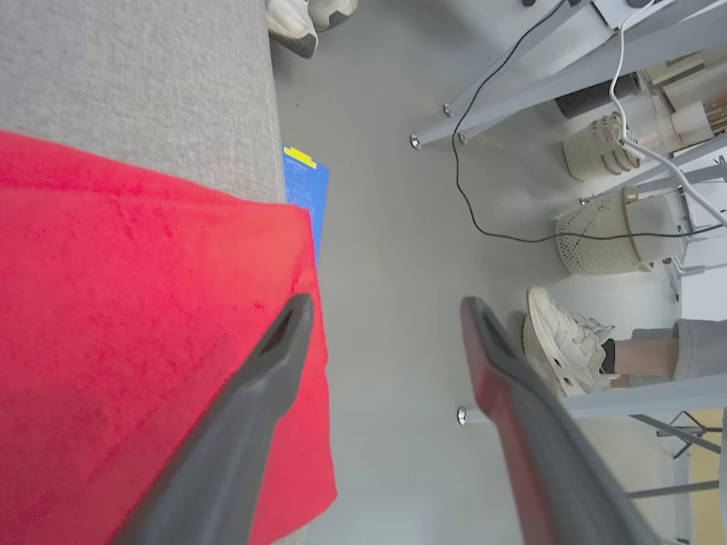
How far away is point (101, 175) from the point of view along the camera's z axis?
0.157 meters

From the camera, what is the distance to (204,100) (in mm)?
207

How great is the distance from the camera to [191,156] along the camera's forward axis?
19.5cm

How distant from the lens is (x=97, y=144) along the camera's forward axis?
15.9 cm

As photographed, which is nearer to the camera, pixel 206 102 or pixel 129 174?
pixel 129 174

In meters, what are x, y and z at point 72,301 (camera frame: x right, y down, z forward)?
(-0.112, 0.011, 0.143)

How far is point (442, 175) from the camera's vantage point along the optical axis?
1.156 metres

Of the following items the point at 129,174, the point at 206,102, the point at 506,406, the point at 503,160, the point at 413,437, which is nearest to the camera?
the point at 506,406

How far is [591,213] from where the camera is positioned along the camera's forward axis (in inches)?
57.36

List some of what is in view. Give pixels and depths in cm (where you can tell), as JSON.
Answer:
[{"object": "red garment", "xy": [63, 325], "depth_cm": 14.0}, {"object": "blue sheet", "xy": [304, 185]}]

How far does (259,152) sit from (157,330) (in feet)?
0.403

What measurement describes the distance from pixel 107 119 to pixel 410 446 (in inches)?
28.79

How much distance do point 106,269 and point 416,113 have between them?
3.603 feet

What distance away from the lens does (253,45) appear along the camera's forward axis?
0.801 ft

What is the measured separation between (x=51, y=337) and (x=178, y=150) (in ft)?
0.339

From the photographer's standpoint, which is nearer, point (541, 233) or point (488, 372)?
point (488, 372)

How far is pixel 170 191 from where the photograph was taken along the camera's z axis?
177mm

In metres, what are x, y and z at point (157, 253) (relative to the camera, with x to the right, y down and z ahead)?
(-0.093, -0.009, 0.169)
